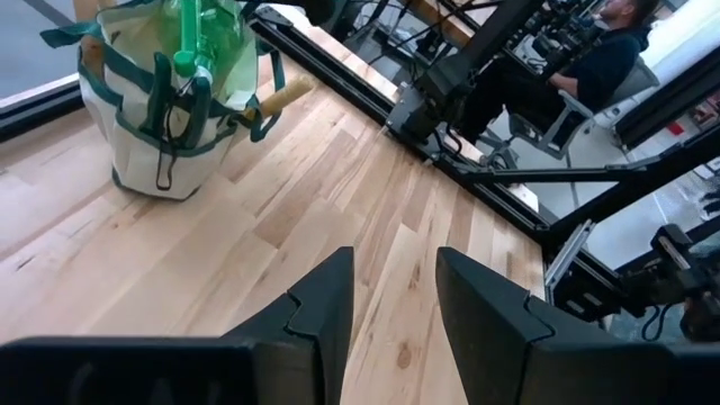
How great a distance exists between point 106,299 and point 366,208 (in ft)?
1.134

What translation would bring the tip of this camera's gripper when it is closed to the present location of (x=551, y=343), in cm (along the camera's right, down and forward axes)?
(1.9, 0.2, -5.4)

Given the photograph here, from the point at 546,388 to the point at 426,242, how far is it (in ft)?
1.783

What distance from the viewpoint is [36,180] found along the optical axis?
343 mm

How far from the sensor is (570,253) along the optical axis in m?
0.707

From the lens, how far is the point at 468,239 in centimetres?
65.7

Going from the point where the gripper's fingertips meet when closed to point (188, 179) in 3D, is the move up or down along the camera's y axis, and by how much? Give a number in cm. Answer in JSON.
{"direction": "up", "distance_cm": 4.5}

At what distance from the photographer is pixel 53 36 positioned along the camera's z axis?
271 millimetres

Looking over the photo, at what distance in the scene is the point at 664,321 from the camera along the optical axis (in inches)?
30.96

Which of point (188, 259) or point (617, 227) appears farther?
point (617, 227)

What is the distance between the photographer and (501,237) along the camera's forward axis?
28.33 inches

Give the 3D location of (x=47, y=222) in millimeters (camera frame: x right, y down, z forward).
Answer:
(-287, 15, 328)

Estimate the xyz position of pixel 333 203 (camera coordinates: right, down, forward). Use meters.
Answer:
(-0.042, -0.004, 0.532)

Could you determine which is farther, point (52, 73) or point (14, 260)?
point (52, 73)

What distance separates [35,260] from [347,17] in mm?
2179

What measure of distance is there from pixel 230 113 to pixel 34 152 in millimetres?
205

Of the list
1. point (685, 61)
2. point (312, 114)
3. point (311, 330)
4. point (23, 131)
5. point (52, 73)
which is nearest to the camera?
point (311, 330)

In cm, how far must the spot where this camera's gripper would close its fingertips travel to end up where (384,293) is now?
38.8

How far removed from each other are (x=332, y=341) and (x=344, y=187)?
498 mm

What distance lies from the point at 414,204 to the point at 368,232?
0.444 ft

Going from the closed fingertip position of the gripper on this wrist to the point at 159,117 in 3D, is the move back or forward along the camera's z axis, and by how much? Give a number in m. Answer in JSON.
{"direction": "forward", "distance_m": 0.193}

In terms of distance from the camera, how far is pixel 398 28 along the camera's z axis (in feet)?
8.905

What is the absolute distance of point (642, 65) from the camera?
2.296m

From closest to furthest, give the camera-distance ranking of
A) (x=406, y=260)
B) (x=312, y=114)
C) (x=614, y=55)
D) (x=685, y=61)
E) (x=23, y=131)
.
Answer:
1. (x=23, y=131)
2. (x=406, y=260)
3. (x=312, y=114)
4. (x=614, y=55)
5. (x=685, y=61)

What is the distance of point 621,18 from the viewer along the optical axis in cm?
214.6

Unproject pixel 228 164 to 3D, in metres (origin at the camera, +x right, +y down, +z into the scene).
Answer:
(-0.174, -0.053, 0.474)

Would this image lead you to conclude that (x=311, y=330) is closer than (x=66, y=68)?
Yes
